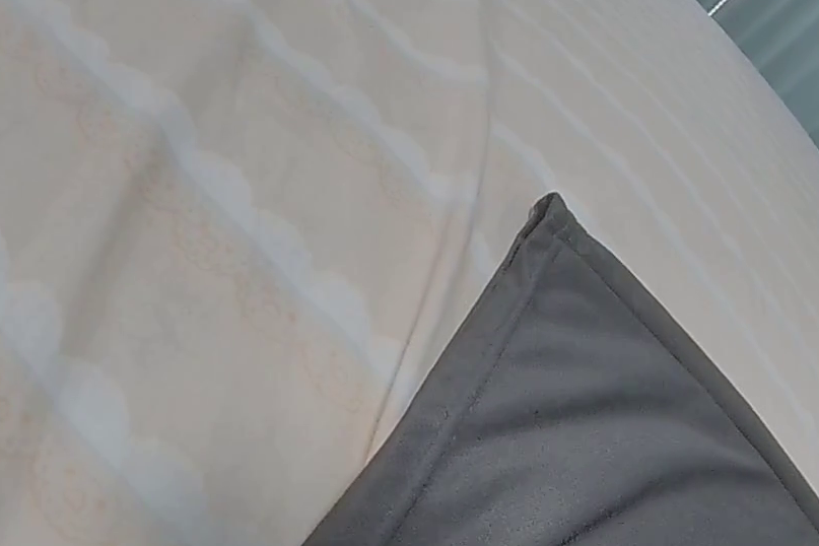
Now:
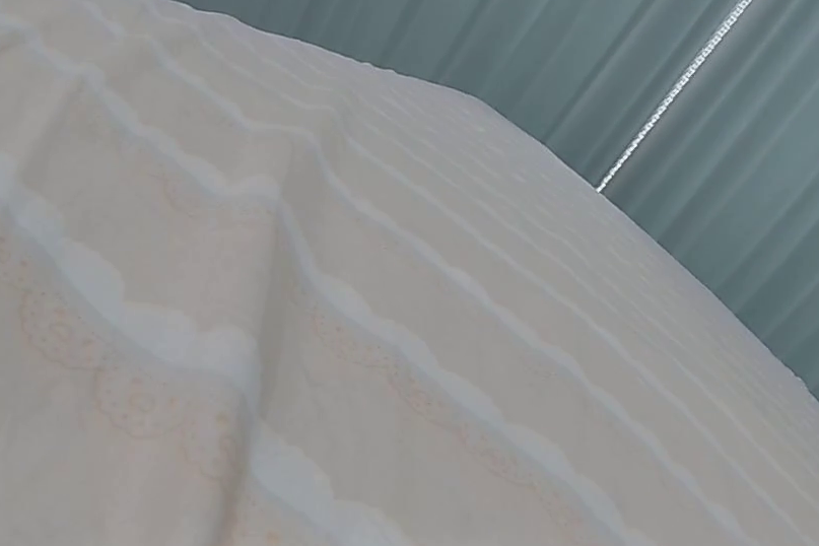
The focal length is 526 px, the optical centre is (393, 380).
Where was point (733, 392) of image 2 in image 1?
[776, 195]
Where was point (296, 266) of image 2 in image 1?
[488, 44]
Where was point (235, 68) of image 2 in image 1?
out of view
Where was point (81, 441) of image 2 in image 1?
[424, 100]
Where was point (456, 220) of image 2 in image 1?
[574, 27]
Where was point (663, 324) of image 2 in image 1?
[727, 130]
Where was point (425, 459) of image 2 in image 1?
[554, 143]
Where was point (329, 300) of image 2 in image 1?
[506, 64]
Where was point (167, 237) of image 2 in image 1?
[426, 21]
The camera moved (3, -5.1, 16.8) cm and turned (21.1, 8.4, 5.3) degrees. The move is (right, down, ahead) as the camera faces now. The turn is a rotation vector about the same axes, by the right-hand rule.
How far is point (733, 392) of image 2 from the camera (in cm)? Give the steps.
In image 1: (776, 195)
Lens distortion: too large to triangulate
Estimated depth ~ 41.9 cm
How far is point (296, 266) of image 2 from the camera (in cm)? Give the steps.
In image 1: (488, 44)
Lens distortion: too large to triangulate
Estimated depth ~ 17.4 cm
